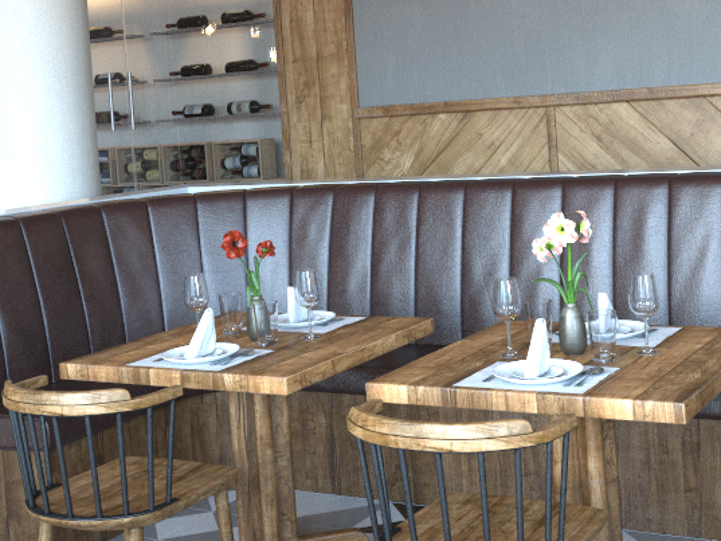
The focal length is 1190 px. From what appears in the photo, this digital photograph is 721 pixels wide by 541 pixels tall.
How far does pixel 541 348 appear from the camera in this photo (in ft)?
10.1

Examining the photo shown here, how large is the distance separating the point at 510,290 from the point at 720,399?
0.98 meters

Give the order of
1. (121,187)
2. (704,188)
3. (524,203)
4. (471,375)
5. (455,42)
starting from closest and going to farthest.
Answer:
(471,375) → (704,188) → (524,203) → (455,42) → (121,187)

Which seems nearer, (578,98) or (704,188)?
(704,188)

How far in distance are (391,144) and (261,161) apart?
1059mm

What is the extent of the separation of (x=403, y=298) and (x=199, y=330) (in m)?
1.45

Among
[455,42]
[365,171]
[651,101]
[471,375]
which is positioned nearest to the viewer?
[471,375]

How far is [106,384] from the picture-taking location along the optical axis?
4.58 meters

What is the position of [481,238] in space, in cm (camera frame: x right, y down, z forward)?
(48, -13, 475)

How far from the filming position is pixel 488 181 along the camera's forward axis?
4.79m

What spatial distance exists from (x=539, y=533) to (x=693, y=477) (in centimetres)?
131

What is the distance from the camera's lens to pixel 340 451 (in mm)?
4683

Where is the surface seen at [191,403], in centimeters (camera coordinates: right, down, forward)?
(-66, 51, 479)

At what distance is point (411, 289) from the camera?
4921 mm

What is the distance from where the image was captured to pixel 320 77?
7687mm

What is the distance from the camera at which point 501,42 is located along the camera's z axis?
698 cm

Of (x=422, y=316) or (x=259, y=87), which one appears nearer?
(x=422, y=316)

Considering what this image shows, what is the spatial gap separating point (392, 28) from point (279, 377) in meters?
4.45

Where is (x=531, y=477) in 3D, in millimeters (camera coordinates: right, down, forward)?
(601, 719, 4265)

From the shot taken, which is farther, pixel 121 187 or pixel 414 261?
pixel 121 187

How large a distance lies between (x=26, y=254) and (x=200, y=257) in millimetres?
807

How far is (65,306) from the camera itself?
190 inches

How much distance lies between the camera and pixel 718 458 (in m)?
3.89
